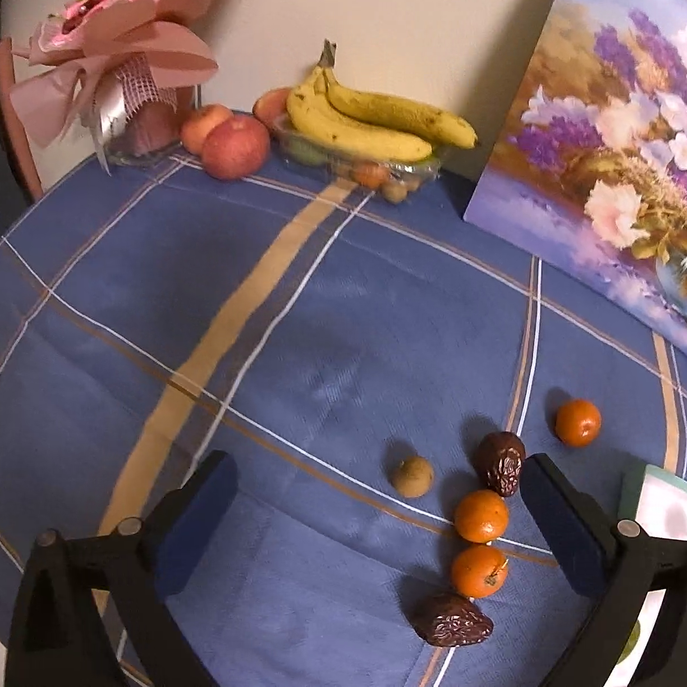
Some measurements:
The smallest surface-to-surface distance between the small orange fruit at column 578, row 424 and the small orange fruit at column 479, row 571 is 104 millimeters.
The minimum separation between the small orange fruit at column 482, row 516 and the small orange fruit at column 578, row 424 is 81 millimeters.
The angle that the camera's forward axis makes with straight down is 30 deg.
